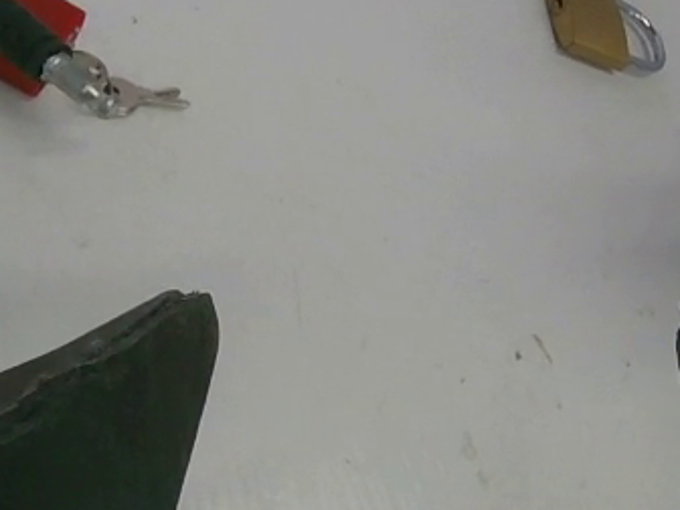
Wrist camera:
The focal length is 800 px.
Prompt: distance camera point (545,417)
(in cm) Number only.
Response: 34.2

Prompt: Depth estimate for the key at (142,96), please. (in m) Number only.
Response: 0.301

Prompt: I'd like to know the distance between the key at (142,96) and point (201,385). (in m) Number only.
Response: 0.180

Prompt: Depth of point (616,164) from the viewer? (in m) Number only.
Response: 0.445

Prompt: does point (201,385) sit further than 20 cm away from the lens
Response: no

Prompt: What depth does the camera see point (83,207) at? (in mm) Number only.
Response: 276

